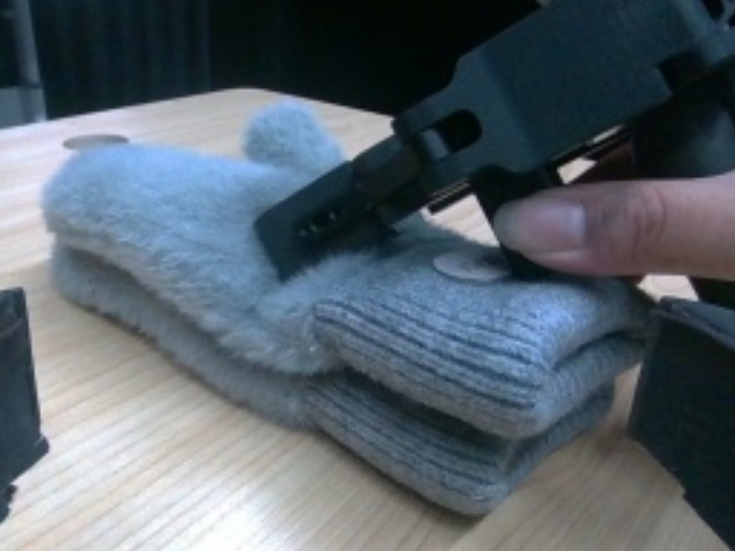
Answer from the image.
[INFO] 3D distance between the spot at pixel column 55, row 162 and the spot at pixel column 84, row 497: 326 mm.
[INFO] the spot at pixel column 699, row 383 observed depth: 86 mm.
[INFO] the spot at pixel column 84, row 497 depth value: 157 mm.
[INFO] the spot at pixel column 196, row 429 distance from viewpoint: 188 mm.
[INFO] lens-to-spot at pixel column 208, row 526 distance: 155 mm.
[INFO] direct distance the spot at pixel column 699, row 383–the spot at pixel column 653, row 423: 11 mm.
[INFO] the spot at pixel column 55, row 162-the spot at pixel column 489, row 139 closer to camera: The spot at pixel column 489, row 139.
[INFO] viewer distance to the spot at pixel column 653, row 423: 95 mm.
